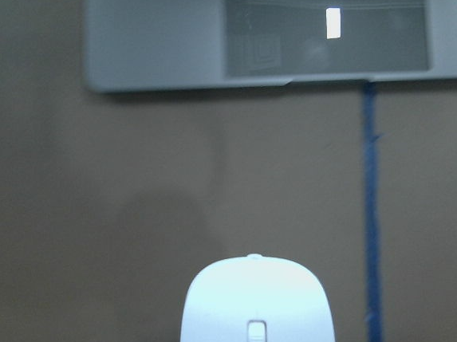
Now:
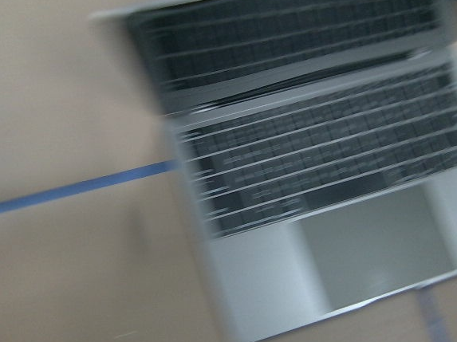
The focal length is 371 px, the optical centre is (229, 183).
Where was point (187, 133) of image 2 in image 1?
out of view
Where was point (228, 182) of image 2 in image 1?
out of view
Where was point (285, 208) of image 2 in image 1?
out of view
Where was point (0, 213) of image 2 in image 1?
out of view
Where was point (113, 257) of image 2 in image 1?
out of view
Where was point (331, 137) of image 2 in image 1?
out of view
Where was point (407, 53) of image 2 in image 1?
out of view
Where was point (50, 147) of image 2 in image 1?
out of view
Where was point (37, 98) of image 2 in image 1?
out of view
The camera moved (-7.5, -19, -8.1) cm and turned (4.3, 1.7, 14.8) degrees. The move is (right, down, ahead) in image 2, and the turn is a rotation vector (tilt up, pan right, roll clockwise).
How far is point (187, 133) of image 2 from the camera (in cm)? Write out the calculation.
In image 1: out of view, so can't triangulate
Depth ≈ 33.9 cm
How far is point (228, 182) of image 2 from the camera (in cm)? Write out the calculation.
In image 1: out of view, so can't triangulate
Depth ≈ 33.7 cm
